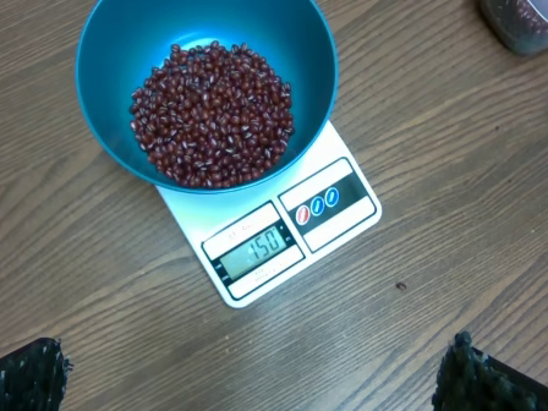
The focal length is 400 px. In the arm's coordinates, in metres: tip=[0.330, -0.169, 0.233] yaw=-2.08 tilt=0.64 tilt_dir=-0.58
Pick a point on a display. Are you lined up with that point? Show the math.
Display: at (266, 244)
Where the gripper would land, going straight down: (241, 313)
Error right in the image ≈ 0.019 m
Error up in the image ≈ 0.056 m
Image right, in the arm's axes = (cos(yaw), sin(yaw)) = (cos(-2.08), sin(-2.08)) = (-0.487, -0.873)
Image up, in the arm's axes = (-sin(yaw), cos(yaw)) = (0.873, -0.487)
Move = error right × image right + error up × image up = 0.019 × (-0.487, -0.873) + 0.056 × (0.873, -0.487) = (0.040, -0.044) m
Goal = tip + move = (0.330, -0.169) + (0.040, -0.044) = (0.370, -0.213) m
Length of the move = √(0.040² + (-0.044)²) = 0.059 m
Lined up (within 0.02 m)? 0.059 ≥ 0.02, so no
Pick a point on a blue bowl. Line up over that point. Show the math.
Blue bowl: at (132, 29)
Where the gripper would land, going straight down: (241, 313)
Error right in the image ≈ -0.083 m
Error up in the image ≈ 0.204 m
Image right, in the arm's axes = (cos(yaw), sin(yaw)) = (cos(-2.08), sin(-2.08)) = (-0.487, -0.873)
Image up, in the arm's axes = (-sin(yaw), cos(yaw)) = (0.873, -0.487)
Move = error right × image right + error up × image up = -0.083 × (-0.487, -0.873) + 0.204 × (0.873, -0.487) = (0.219, -0.027) m
Goal = tip + move = (0.330, -0.169) + (0.219, -0.027) = (0.549, -0.196) m
Length of the move = √(0.219² + (-0.027)²) = 0.221 m
Lined up to begin with (within 0.02 m)? 0.221 ≥ 0.02, so no
